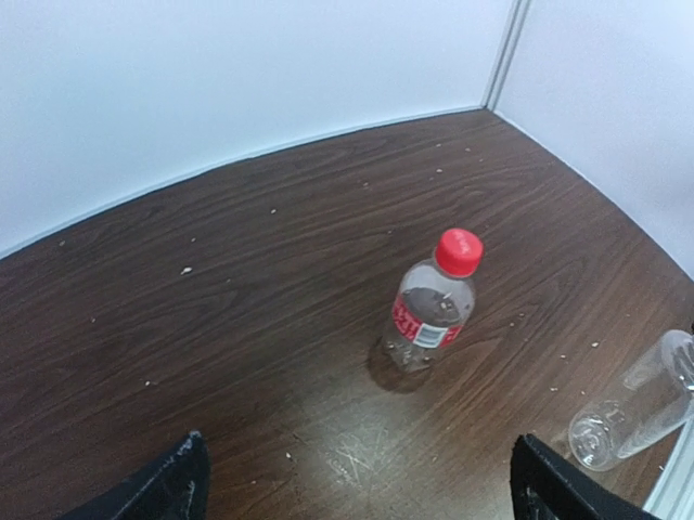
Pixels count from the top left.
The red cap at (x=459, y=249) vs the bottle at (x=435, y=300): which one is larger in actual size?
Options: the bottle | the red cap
the bottle

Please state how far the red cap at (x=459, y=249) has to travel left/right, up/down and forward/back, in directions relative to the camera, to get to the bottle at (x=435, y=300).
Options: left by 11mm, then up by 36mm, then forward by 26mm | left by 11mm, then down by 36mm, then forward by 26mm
left by 11mm, then down by 36mm, then forward by 26mm

